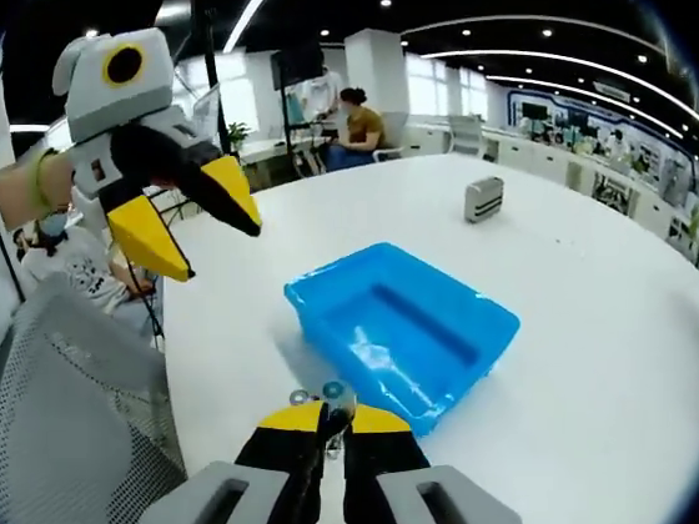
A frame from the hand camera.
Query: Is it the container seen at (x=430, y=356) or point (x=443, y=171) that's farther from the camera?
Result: point (x=443, y=171)
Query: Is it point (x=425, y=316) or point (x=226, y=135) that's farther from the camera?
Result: point (x=226, y=135)
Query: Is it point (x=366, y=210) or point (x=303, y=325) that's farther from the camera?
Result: point (x=366, y=210)
